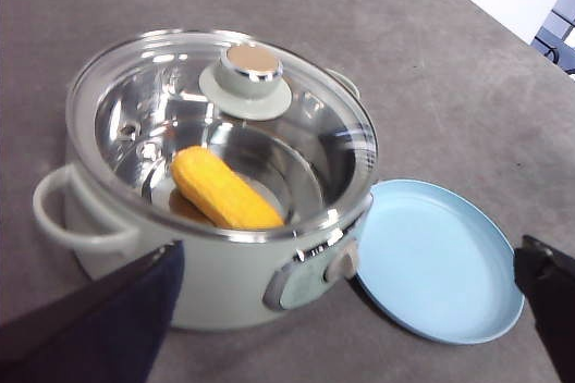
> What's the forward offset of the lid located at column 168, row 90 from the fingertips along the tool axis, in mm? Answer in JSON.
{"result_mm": 305}
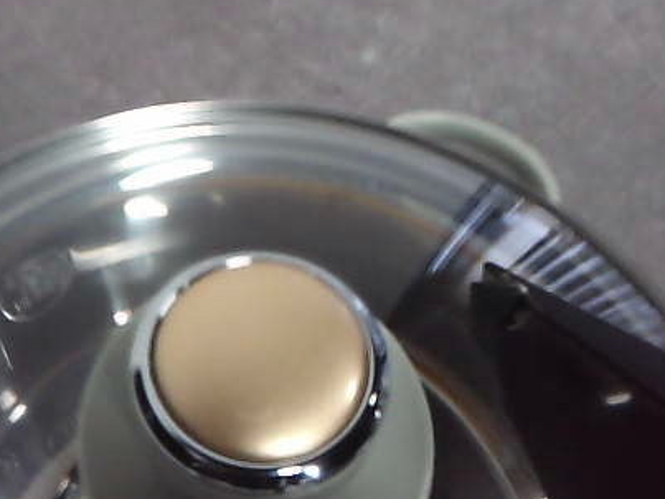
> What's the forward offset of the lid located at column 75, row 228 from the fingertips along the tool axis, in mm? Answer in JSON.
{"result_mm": 91}
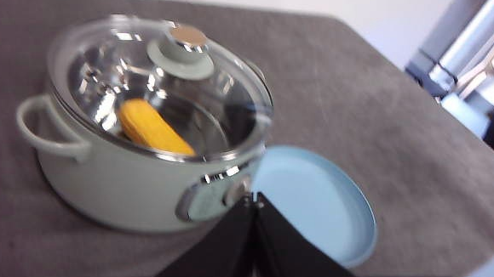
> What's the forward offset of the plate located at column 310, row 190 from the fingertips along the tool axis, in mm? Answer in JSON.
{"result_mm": 381}
